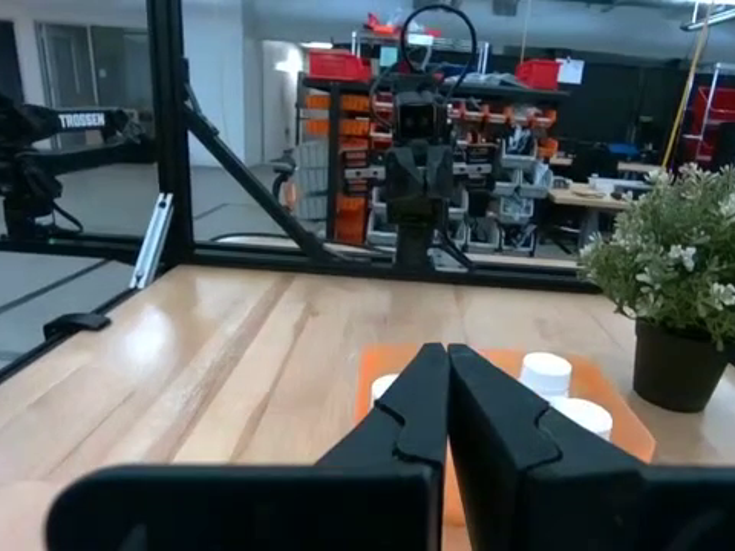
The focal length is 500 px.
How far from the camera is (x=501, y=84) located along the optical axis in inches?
91.14

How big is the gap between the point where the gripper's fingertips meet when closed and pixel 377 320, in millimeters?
501

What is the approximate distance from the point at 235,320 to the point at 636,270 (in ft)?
1.40

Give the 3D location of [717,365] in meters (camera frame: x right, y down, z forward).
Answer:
(0.307, 0.078, 0.412)

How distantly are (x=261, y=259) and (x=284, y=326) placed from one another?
8.59 inches

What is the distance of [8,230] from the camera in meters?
0.78

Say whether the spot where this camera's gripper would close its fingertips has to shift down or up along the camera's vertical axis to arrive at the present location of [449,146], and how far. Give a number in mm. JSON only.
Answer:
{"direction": "up", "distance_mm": 174}

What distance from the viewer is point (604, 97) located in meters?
4.09

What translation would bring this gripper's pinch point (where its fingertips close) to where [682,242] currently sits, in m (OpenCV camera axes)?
(0.239, -0.046, 0.276)

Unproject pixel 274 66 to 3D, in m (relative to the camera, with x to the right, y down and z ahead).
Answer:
(-0.838, -1.908, 4.545)

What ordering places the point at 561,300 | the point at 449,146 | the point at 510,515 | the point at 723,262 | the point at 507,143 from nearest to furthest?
the point at 510,515, the point at 723,262, the point at 449,146, the point at 561,300, the point at 507,143

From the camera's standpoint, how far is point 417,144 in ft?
1.85

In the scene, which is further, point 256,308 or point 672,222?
point 256,308

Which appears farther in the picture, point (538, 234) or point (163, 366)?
point (538, 234)

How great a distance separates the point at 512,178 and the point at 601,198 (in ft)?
1.49

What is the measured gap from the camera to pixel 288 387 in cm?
45.3

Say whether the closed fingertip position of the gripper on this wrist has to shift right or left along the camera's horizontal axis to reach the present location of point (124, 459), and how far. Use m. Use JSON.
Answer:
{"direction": "left", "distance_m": 0.186}

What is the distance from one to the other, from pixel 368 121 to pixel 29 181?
210.2 centimetres

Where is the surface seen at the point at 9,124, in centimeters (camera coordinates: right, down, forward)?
(-48.0, -20.3, 68.5)

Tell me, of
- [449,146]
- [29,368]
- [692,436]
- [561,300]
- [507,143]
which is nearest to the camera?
[692,436]

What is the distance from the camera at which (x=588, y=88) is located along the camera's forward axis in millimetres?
4089

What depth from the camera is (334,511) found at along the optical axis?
0.04 m

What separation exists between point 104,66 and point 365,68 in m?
2.72

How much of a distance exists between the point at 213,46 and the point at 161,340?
15.346 ft

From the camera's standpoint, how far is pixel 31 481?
0.33 metres

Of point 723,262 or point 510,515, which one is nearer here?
point 510,515

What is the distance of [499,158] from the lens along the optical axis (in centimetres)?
231.5
